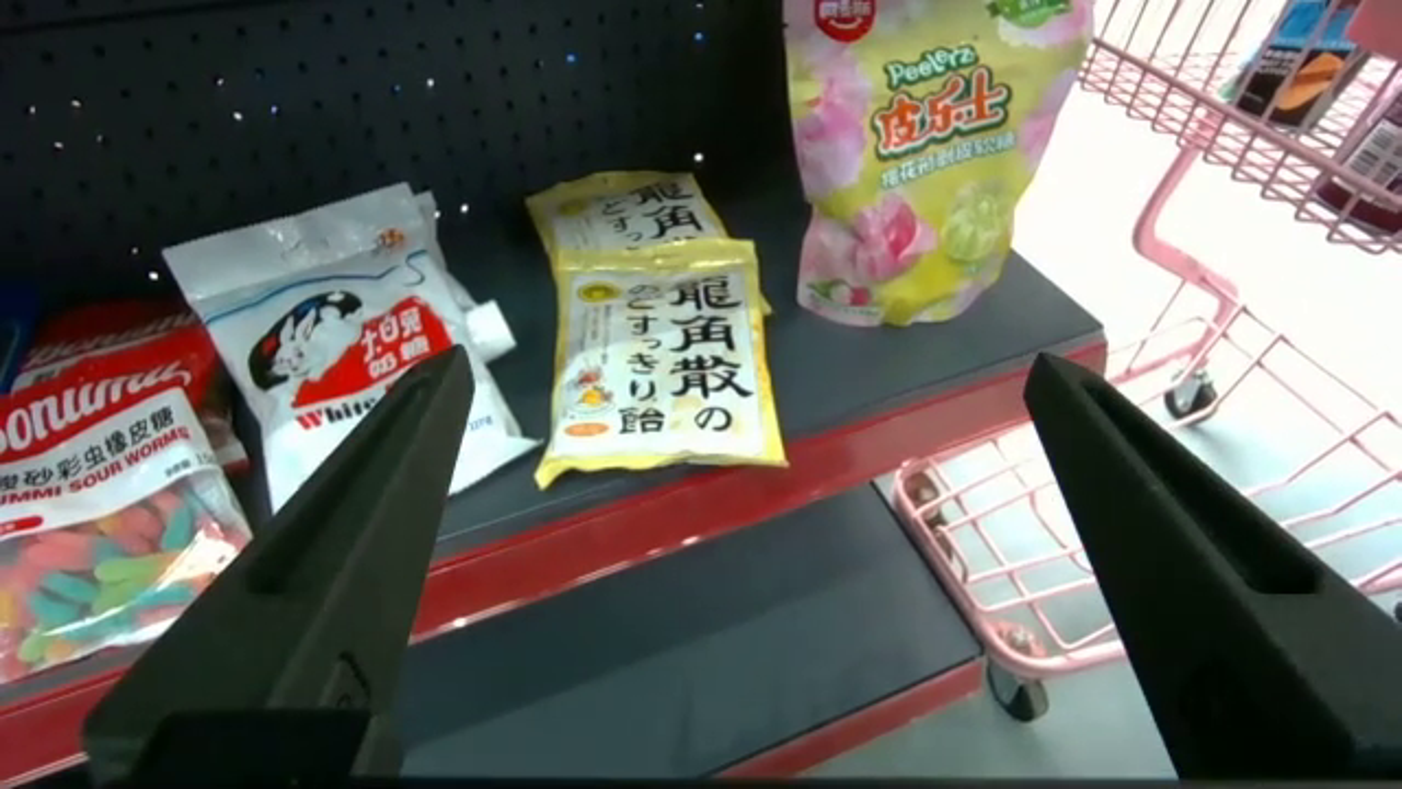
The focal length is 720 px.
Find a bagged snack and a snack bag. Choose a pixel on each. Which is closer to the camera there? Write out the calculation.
Bagged snack: at (664, 393), depth: about 39.8 cm
Snack bag: at (123, 527), depth: about 34.2 cm
Comparison: 34.2 < 39.8
Closer to the camera: snack bag
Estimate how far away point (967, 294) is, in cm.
47.4
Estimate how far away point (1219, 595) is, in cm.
8.0
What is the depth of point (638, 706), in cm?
70.4
